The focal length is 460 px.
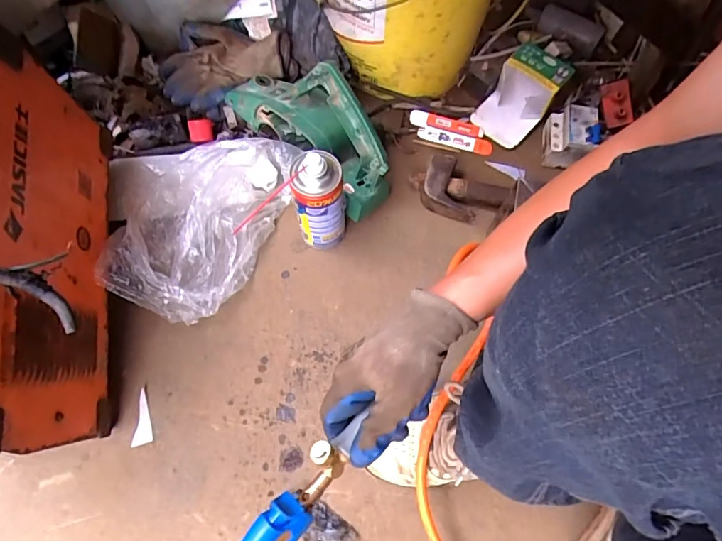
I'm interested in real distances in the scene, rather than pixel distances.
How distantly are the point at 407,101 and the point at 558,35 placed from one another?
0.857 ft

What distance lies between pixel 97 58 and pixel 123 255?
38.2 cm

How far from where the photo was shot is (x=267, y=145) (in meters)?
0.64

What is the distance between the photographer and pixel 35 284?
0.41 metres

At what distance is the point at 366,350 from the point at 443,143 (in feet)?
1.64

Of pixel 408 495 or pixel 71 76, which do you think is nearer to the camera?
pixel 408 495

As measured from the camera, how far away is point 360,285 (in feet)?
2.18

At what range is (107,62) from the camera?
2.463 feet

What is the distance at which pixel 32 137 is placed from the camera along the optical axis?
50.6 cm

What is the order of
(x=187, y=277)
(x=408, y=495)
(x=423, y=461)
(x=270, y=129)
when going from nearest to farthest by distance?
1. (x=423, y=461)
2. (x=408, y=495)
3. (x=187, y=277)
4. (x=270, y=129)

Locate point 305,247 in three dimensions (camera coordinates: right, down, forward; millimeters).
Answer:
(-81, -34, 684)

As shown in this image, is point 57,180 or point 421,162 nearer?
point 57,180

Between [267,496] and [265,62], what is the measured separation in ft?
2.11

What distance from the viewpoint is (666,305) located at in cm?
11.3

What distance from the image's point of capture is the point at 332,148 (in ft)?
2.16

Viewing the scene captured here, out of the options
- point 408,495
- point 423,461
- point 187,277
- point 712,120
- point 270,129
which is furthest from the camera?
point 270,129

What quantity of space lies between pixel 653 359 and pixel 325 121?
0.59 metres

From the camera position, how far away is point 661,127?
320 mm

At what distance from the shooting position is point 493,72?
0.77 meters

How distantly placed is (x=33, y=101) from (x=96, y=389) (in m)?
0.33

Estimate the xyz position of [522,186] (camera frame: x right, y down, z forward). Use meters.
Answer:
(0.195, -0.101, 0.557)

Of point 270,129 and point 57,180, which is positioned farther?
point 270,129

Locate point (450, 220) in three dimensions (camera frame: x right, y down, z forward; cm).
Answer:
(13.8, -7.7, 71.0)
